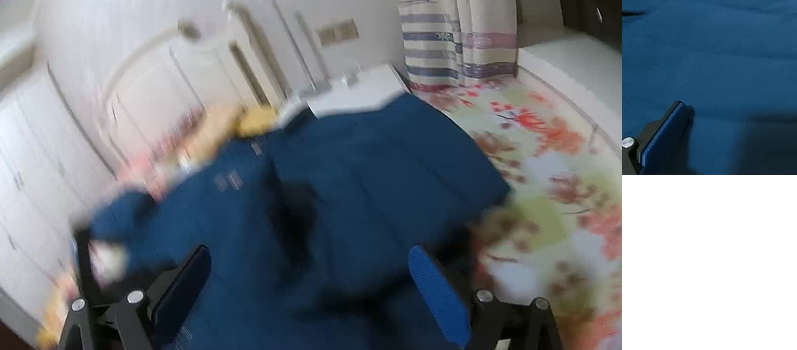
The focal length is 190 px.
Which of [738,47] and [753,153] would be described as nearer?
[753,153]

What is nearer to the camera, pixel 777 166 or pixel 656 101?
pixel 777 166

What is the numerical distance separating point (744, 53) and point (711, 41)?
0.027 meters

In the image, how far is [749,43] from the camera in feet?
0.466

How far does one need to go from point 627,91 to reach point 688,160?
0.062 meters

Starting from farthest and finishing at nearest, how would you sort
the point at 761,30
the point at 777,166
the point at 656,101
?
1. the point at 761,30
2. the point at 656,101
3. the point at 777,166

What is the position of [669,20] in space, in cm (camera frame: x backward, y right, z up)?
(-15.6, -3.7, 5.6)

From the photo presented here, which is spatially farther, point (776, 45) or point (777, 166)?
point (776, 45)

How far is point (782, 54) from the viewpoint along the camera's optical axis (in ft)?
0.447

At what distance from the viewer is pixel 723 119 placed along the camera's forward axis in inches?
4.62

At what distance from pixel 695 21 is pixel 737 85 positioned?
67 millimetres

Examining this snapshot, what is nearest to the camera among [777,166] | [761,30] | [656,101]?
[777,166]

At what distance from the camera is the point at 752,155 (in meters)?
0.108

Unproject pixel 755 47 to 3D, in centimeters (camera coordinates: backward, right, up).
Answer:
(-14.0, 3.5, 3.1)

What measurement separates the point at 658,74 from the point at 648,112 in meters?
0.028

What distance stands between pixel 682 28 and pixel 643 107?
0.231ft

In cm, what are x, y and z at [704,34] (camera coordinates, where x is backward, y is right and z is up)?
(-14.8, -0.5, 4.1)

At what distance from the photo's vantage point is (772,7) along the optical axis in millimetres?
160

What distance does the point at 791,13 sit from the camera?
0.156 meters

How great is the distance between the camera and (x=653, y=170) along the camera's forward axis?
8.2cm

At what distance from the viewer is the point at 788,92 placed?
0.122 meters

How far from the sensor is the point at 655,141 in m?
0.087

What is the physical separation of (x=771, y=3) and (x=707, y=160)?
0.486 ft
